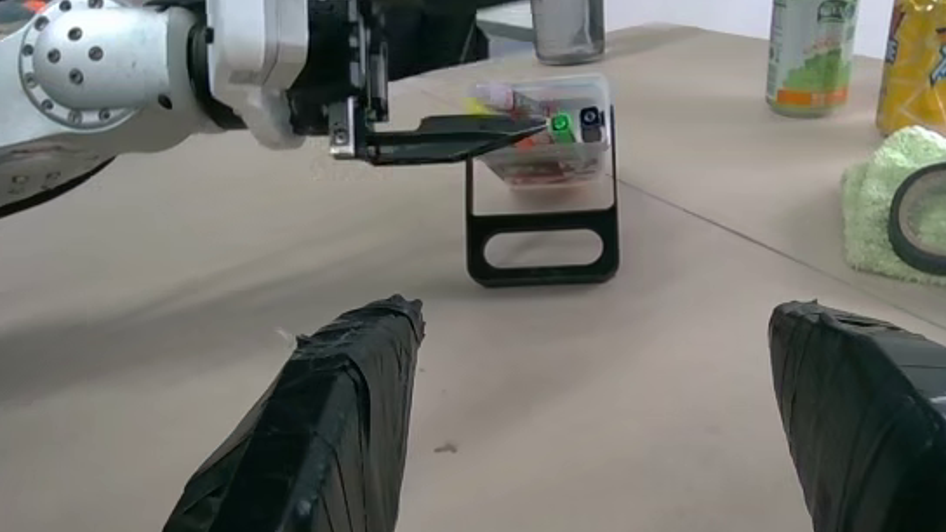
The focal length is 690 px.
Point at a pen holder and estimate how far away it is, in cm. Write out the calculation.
Location: (538, 190)
Endpoints: (537, 82), (544, 284)
Size in pixels = sqrt((544 - 537)**2 + (284 - 82)**2) = 202 px
Physical size ~ 10.0 cm
Depth = focal length * physical size / size in pixels = 690 * 10.0 / 202 = 34.2 cm
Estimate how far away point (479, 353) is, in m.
0.296
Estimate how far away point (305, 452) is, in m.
0.062
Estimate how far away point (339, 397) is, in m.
0.069
